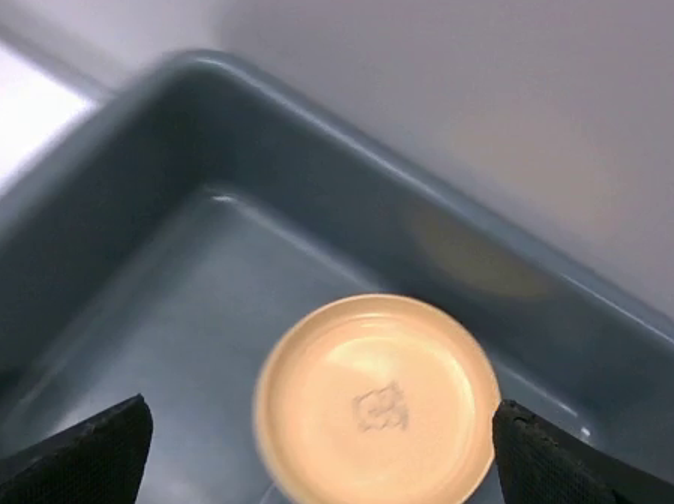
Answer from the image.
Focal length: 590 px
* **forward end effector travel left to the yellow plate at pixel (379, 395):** 8 in
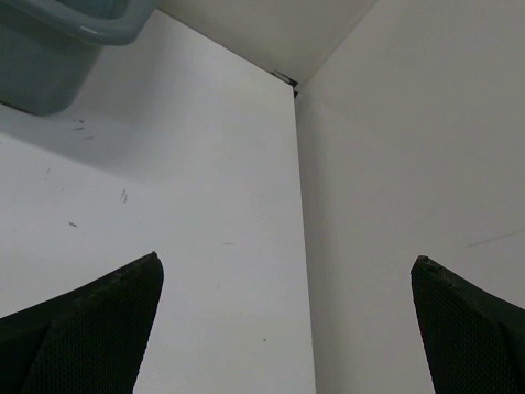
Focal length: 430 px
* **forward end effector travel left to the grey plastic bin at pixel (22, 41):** 10 in
